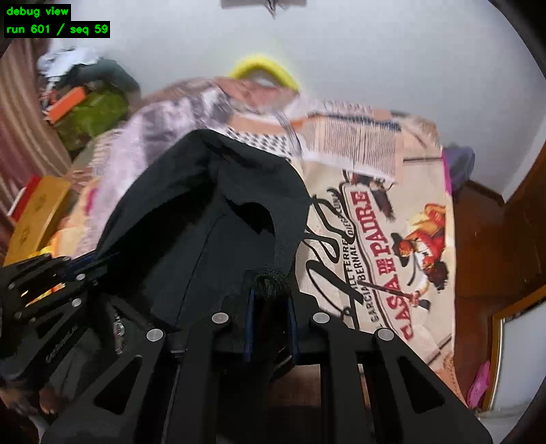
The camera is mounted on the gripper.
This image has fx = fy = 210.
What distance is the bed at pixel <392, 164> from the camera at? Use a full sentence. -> The bed at pixel <392, 164> has a depth from the camera of 14.3 inches.
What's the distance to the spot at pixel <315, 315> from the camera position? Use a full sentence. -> The spot at pixel <315, 315> lies at roughly 3.1 inches from the camera.
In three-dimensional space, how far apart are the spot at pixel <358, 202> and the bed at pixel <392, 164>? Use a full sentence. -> The real-world distance between the spot at pixel <358, 202> and the bed at pixel <392, 164> is approximately 5.2 inches.
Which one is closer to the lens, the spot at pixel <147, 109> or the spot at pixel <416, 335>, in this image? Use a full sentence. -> Comparing the spot at pixel <147, 109> with the spot at pixel <416, 335>, the nearer to the camera is the spot at pixel <416, 335>.
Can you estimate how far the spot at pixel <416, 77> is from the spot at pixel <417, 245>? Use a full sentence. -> Measured in 3D, the distance from the spot at pixel <417, 245> to the spot at pixel <416, 77> is 41.2 inches.
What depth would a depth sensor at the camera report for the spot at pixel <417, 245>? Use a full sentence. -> The distance between the lens and the spot at pixel <417, 245> is 12.0 inches.
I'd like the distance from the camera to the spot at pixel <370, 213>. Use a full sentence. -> From where the picture was taken, the spot at pixel <370, 213> is about 13.2 inches away.
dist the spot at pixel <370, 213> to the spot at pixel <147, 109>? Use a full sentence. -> As the crow flies, the spot at pixel <370, 213> to the spot at pixel <147, 109> is 20.1 inches.
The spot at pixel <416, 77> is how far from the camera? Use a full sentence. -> The z-distance from the camera to the spot at pixel <416, 77> is 26.6 inches.
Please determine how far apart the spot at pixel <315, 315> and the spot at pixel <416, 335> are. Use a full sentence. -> As the crow flies, the spot at pixel <315, 315> to the spot at pixel <416, 335> is 9.8 inches.
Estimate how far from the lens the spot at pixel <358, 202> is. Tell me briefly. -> The depth of the spot at pixel <358, 202> is 13.5 inches.
